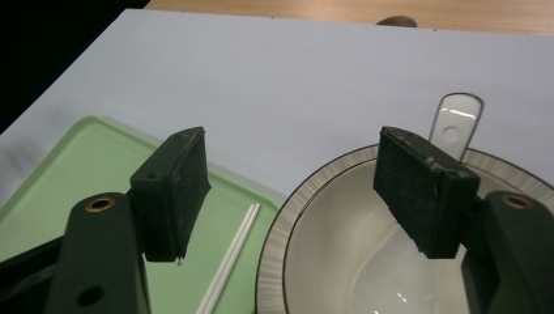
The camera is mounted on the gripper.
(1) Of the bowl near 327,261 and the point at 378,131, which sits deeper in the scene?
Solution: The point at 378,131
(2) What's farther from the viewpoint: the point at 248,46 or the point at 17,90?
Solution: The point at 17,90
(3) Which is closer: the point at 166,113, the point at 535,177?
Solution: The point at 535,177
(4) Taking the point at 337,178 as the reference, how far behind it is the point at 101,34 in depth?
Solution: ~0.432 m
